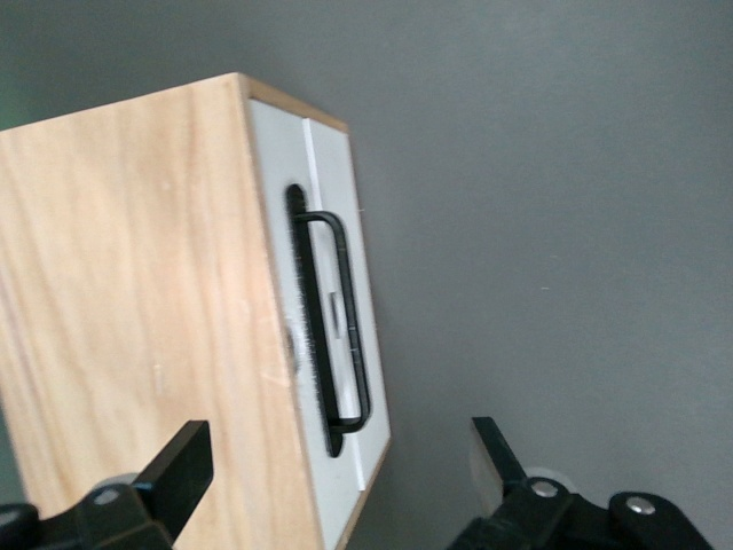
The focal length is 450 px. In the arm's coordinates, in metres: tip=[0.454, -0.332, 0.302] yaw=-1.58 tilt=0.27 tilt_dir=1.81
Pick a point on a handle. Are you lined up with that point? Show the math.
Handle: at (337, 424)
Spot straight below the gripper: (438, 293)
Offset right in the picture ≈ -0.057 m
Offset up in the picture ≈ -0.073 m
Picture right, in the arm's axes = (cos(yaw), sin(yaw)) = (cos(-1.58), sin(-1.58)) = (-0.009, -1.000)
Picture up, in the arm's axes = (-sin(yaw), cos(yaw)) = (1.000, -0.009)
Move = offset right · picture right + offset up · picture up = -0.057 · (-0.009, -1.000) + (-0.073) · (1.000, -0.009) = (-0.072, 0.058) m
Goal = tip + move = (0.454, -0.332) + (-0.072, 0.058) = (0.382, -0.274) m
Length of the move = √((-0.072)² + 0.058²) = 0.092 m
Lined up (within 0.02 m)? 0.092 ≥ 0.02, so no
